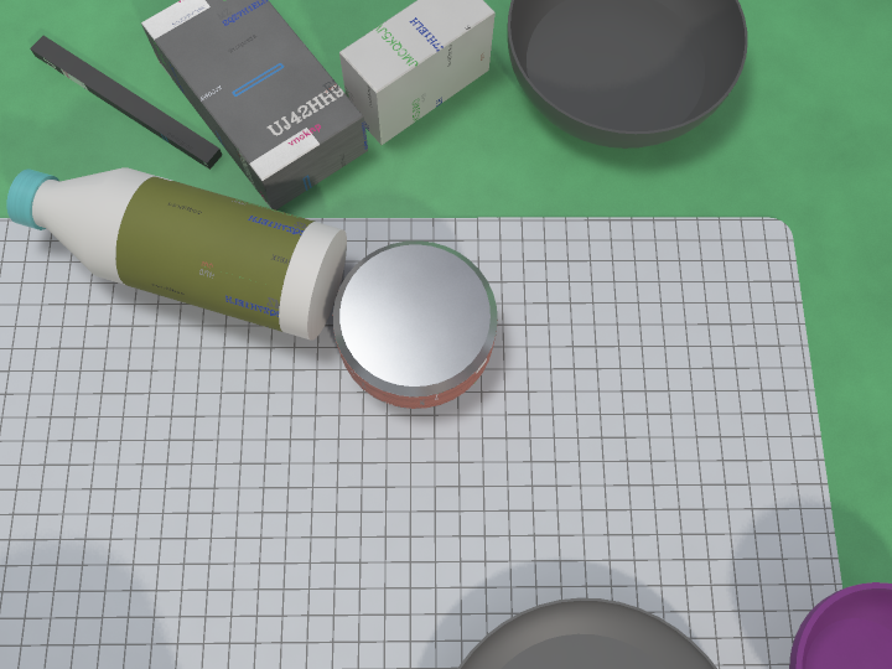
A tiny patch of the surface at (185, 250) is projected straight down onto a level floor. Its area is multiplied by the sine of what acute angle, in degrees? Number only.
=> 65
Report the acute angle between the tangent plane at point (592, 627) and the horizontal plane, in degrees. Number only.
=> 25
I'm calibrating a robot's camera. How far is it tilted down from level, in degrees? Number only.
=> 72
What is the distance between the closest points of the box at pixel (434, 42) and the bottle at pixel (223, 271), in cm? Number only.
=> 7.3
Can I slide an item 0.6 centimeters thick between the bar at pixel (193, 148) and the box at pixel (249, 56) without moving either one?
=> No
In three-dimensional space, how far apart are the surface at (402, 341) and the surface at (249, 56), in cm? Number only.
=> 18.8
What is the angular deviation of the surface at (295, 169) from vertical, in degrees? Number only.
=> 0
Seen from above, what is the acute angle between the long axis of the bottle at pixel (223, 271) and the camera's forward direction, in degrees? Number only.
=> 77
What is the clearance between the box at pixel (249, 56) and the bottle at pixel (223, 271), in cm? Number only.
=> 1.4
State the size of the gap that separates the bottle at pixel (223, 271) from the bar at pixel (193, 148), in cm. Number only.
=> 3.3
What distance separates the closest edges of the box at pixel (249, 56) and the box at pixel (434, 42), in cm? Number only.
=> 0.7
